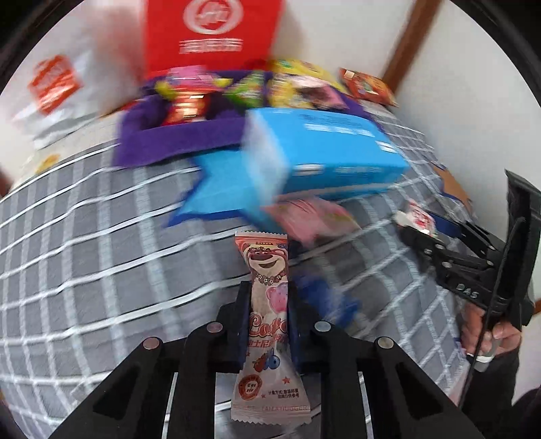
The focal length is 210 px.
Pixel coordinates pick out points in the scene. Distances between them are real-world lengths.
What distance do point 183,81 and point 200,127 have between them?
10.3 cm

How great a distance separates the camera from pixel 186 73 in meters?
0.192

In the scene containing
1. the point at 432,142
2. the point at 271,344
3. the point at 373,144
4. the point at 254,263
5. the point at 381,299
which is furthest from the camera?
the point at 432,142

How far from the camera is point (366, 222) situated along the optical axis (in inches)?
7.67

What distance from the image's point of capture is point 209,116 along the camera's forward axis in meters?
0.223

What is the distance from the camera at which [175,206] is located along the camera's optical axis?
0.538 feet

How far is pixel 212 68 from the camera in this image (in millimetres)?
269

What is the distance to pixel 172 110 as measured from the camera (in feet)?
0.659

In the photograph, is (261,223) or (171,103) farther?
(171,103)

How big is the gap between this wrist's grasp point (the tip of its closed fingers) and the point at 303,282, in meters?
0.027

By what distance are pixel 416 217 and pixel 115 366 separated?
28.8cm

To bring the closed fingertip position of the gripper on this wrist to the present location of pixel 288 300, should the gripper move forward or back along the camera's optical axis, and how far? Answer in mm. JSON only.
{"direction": "back", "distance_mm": 29}

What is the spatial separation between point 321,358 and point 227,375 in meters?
0.071

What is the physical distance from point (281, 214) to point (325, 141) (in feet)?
0.232

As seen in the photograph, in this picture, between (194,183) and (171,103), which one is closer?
(194,183)

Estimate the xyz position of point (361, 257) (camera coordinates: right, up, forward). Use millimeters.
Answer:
(85, -20, 172)

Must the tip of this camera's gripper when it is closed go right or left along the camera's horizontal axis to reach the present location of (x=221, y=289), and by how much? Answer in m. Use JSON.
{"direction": "left", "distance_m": 0.030}

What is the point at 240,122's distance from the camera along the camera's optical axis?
0.614 ft

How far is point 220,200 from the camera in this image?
176 mm

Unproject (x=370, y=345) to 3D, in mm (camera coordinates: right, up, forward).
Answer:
(43, -46, 69)

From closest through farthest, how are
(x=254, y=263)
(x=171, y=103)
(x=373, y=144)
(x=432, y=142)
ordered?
(x=254, y=263), (x=373, y=144), (x=171, y=103), (x=432, y=142)

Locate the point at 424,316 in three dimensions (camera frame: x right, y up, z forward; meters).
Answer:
(0.159, -0.082, 0.152)

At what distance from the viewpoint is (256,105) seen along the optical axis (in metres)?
0.221

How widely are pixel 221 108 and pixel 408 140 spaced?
0.385m

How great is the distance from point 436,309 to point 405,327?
61 millimetres

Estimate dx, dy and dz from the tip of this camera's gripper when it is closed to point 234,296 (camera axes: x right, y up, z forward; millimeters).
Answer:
(-21, -8, 6)
